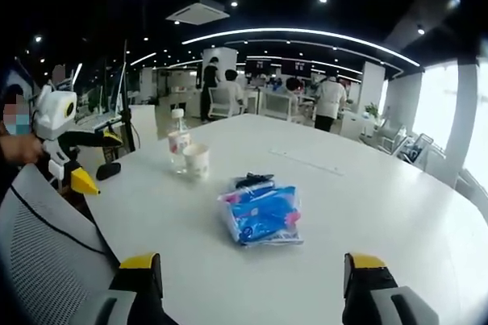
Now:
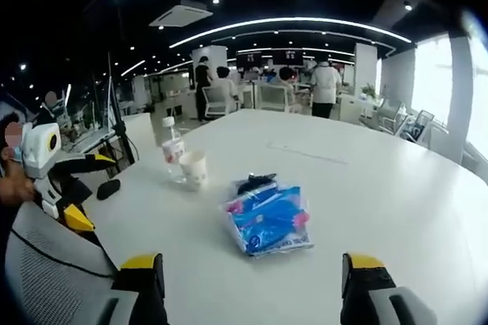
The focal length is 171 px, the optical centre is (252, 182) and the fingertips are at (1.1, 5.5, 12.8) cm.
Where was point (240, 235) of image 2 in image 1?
[236, 224]
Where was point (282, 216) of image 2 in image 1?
[276, 212]
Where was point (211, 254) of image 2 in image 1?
[205, 241]
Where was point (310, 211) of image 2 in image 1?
[302, 211]
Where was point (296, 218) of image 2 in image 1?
[288, 216]
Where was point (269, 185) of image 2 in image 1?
[266, 183]
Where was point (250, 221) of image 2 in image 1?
[246, 212]
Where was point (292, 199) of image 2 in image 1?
[287, 197]
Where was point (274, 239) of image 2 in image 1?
[266, 232]
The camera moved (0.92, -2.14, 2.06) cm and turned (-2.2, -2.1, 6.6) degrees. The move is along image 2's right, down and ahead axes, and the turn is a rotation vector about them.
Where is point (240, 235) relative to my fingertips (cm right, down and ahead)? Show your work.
Match in image 1: (236, 224)
Lens distortion: small
Without the rotation = (236, 224) rotated by (2.2, 2.1, -6.6) degrees = (247, 218)
Disparity in y = 218 - 235 = -17 px
Pixels from centre = 218 - 182 = 36 px
Depth = (focal length × move down - pixels from centre × move ahead) / disparity = (171 × (-2.14) - 36 × 2.06) / (-17) = (-365.94 - 74.16) / (-17) = -440.1 / (-17) = 25.9 cm
Right of the camera ≈ -1.9 cm
Down from the camera ≈ 8.3 cm
Offset = (right, down, depth) - fingertips = (-1.9, 8.3, 25.9) - (1.1, 5.5, 12.8) = (-3.0, 2.8, 13.1) cm
If I closed now, would that point be between the fingertips? no
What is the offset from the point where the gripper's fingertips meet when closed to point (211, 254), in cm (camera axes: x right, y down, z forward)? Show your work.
Match in image 1: (205, 241)
Lens distortion: too large to triangulate
Depth by eye ≈ 26.3 cm
Right of the camera ≈ -6.9 cm
Down from the camera ≈ 12.1 cm
Offset = (right, down, depth) - fingertips = (-6.9, 12.1, 26.3) - (1.1, 5.5, 12.8) = (-8.0, 6.6, 13.5) cm
If I closed now, would that point be between the fingertips? no
